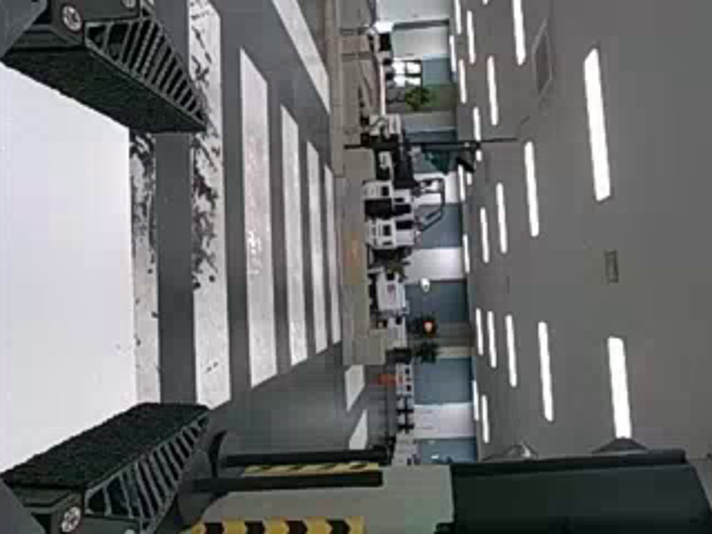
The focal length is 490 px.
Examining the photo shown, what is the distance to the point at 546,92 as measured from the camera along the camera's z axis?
17.801 ft

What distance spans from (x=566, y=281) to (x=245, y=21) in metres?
3.962

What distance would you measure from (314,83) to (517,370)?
5434 millimetres

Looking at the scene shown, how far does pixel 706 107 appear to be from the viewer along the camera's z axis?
2.478 m

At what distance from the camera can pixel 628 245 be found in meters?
3.552

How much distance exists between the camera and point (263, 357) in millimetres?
3373

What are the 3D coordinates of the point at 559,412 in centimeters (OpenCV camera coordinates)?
(243.5, 174.6, 563.0)

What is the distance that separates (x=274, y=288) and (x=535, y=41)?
4.486 meters

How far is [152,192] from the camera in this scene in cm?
209.7

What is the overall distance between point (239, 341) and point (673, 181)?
9.321 feet

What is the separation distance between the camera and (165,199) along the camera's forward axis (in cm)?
220.5

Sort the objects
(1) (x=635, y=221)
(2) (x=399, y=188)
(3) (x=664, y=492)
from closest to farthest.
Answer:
(3) (x=664, y=492)
(1) (x=635, y=221)
(2) (x=399, y=188)

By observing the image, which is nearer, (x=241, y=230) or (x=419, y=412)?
(x=241, y=230)

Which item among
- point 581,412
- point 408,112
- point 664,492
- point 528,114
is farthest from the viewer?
point 408,112

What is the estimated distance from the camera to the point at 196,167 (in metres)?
2.523

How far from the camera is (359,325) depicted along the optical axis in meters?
7.245

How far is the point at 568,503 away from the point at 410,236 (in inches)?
352.43

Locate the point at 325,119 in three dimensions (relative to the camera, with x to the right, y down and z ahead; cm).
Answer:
(-38.7, -194.3, 635.9)

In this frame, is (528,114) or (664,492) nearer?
(664,492)

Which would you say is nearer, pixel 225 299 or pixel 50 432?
pixel 50 432

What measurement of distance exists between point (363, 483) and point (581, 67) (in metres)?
4.100

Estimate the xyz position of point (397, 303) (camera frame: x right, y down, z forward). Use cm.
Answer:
(81.8, 72.0, 949.7)

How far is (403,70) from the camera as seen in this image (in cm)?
1306.5
